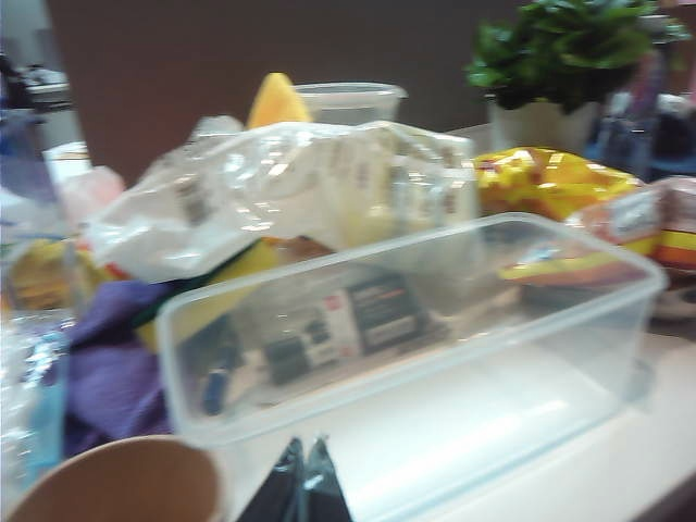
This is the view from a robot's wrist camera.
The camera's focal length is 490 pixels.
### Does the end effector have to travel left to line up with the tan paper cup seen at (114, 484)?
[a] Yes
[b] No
a

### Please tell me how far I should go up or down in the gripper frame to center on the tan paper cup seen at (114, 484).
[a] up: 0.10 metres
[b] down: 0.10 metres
b

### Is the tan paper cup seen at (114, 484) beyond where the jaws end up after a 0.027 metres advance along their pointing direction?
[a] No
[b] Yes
b

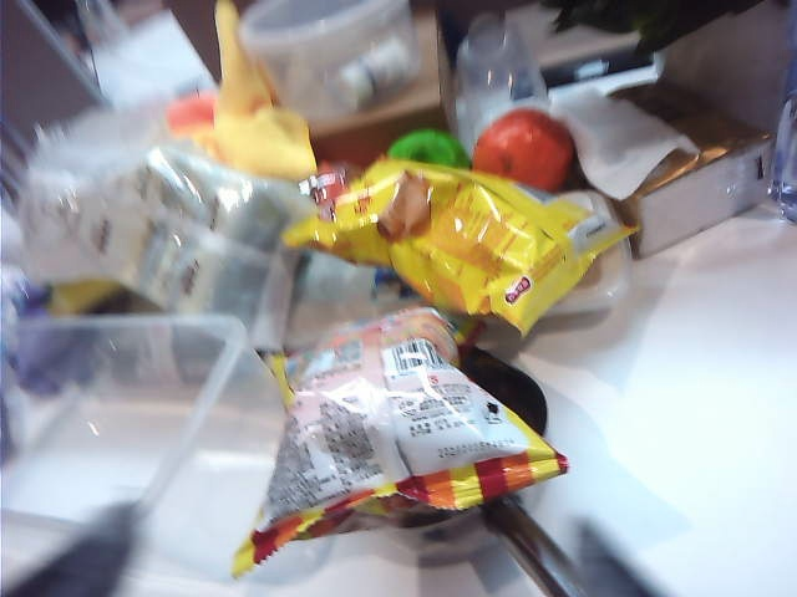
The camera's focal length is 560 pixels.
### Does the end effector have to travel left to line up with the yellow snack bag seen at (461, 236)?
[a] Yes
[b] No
b

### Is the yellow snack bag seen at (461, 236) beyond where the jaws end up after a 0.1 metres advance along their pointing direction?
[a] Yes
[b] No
a

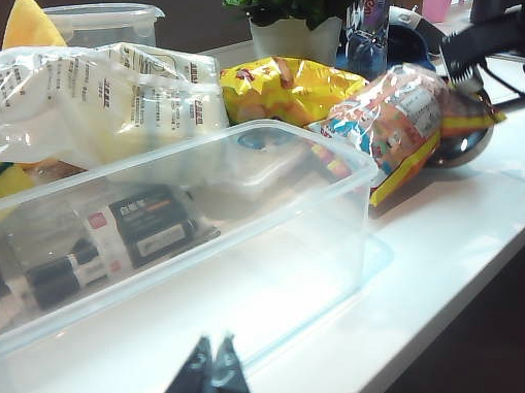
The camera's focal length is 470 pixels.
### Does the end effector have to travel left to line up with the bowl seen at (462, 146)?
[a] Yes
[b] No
b

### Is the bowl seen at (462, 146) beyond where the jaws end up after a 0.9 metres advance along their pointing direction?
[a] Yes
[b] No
b

